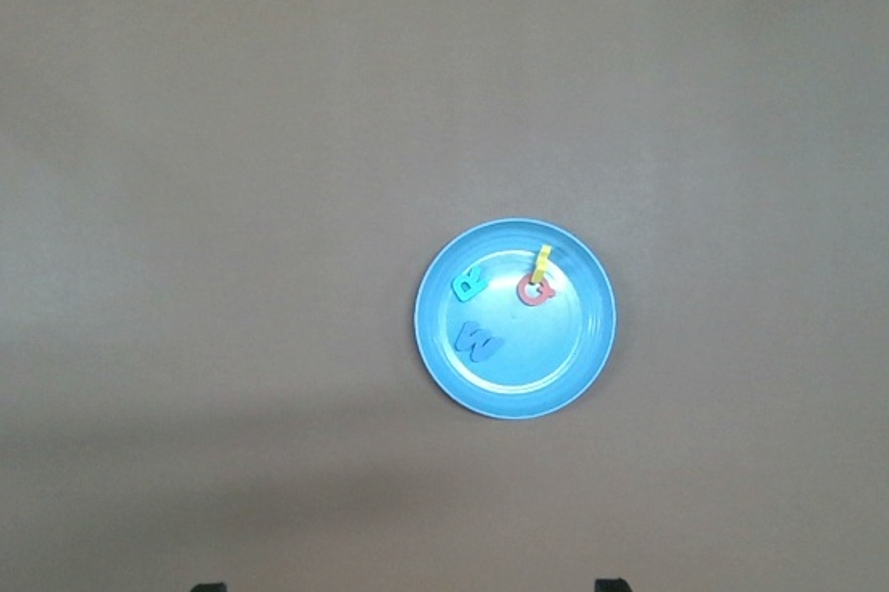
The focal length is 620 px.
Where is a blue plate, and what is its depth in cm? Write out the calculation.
Pixel: (509, 345)
Edge pixels: (444, 389), (585, 247)
Size in the image = √((585 - 444)² + (389 - 247)²) = 200 px
Physical size ≈ 19.8 cm
Depth = focal length · physical size / size in the image = 620 · 19.8 / 200 = 61.4 cm
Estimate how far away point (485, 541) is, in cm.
65.6
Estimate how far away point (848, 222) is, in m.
0.624
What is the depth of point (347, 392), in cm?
64.1
